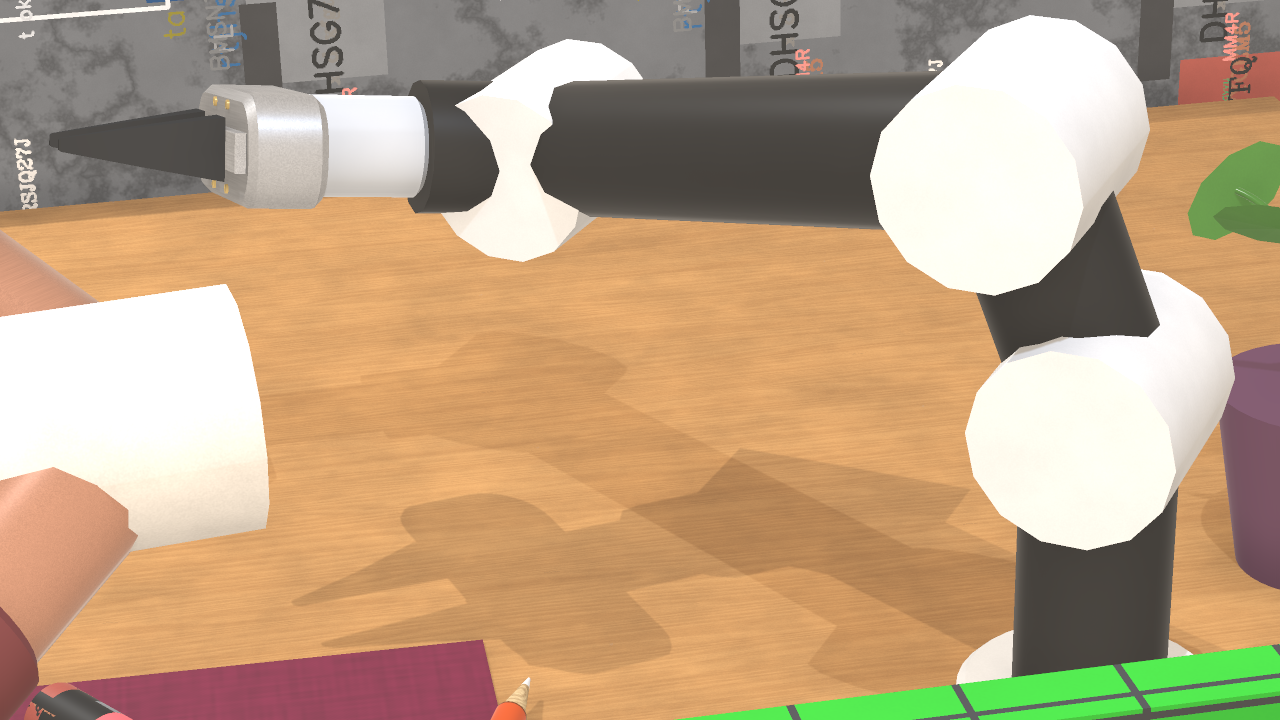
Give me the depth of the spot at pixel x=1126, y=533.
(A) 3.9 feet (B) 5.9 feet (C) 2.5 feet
A
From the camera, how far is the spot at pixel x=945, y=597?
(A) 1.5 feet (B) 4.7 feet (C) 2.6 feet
B
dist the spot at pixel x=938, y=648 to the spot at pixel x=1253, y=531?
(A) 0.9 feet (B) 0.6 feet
B
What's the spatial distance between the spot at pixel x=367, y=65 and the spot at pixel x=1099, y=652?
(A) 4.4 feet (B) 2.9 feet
B
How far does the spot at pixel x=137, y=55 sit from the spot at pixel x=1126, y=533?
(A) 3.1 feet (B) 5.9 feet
A
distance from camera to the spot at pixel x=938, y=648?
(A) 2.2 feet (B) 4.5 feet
B
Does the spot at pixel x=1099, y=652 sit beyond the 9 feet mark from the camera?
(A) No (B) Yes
A
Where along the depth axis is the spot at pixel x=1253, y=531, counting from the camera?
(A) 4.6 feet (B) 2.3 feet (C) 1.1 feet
A
